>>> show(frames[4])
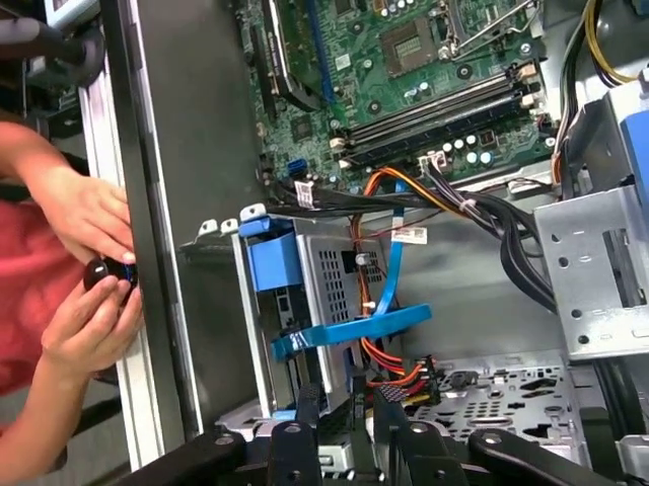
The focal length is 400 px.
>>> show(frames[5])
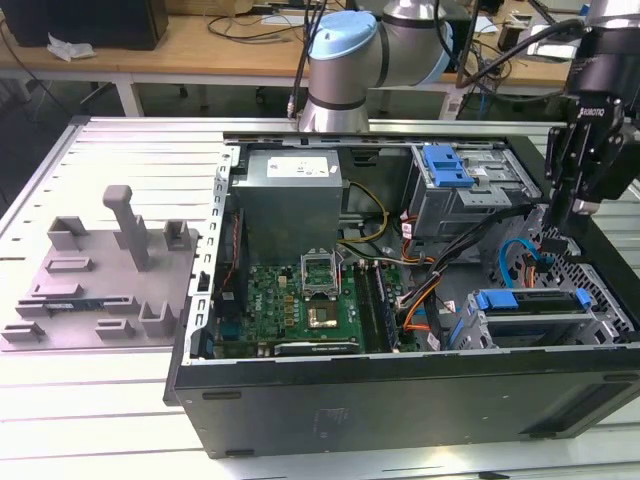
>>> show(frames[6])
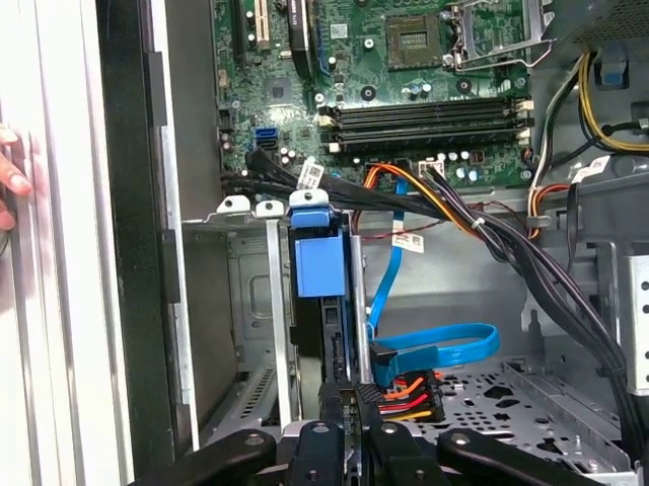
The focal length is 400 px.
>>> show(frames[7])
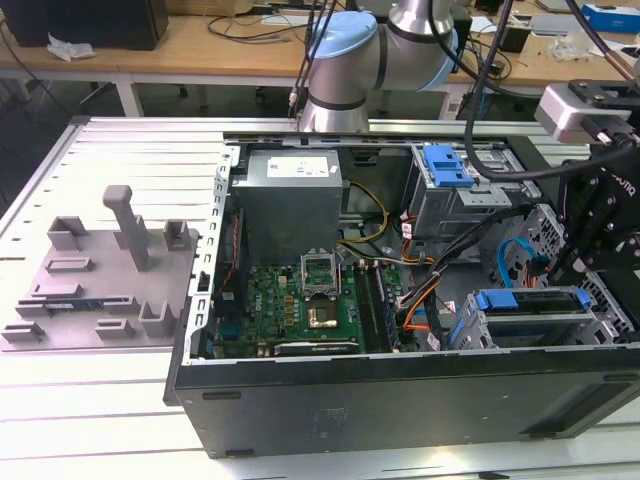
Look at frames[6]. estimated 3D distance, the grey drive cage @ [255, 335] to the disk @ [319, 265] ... 0.178 metres
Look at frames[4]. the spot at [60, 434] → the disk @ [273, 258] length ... 0.541 metres
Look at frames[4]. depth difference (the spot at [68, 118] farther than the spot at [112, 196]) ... 1.332 metres
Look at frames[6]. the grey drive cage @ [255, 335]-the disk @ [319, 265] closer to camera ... the disk
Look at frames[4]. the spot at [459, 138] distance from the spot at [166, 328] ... 0.248 metres
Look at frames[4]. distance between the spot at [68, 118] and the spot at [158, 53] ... 1.924 metres
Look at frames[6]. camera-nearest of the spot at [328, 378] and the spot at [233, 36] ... the spot at [328, 378]
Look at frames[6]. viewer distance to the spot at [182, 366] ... 0.174 metres
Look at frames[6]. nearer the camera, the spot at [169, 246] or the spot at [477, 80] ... the spot at [169, 246]
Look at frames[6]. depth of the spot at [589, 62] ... 0.297 metres
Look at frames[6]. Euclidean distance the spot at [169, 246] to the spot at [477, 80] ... 0.270 metres
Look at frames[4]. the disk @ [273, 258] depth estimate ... 0.223 metres
